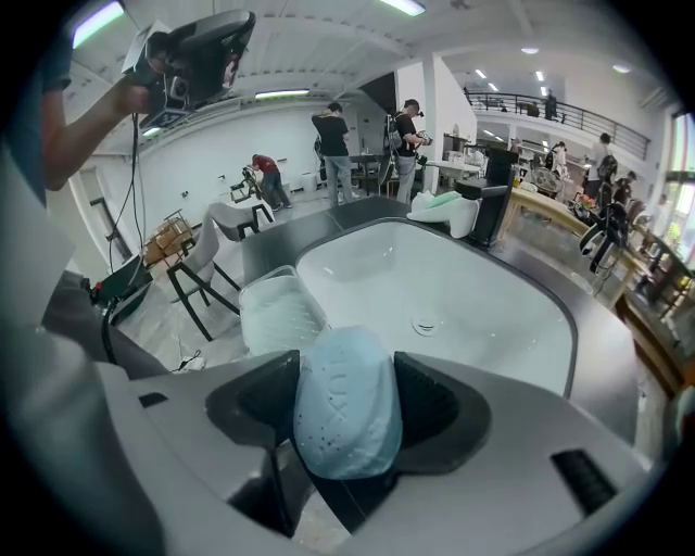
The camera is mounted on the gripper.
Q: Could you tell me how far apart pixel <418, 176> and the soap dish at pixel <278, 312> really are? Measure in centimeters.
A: 296.5 cm
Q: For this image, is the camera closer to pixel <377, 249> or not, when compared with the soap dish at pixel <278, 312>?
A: no
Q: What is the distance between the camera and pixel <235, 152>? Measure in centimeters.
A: 311.6 cm
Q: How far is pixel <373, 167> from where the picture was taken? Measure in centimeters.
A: 349.4 cm
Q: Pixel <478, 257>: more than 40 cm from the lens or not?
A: no
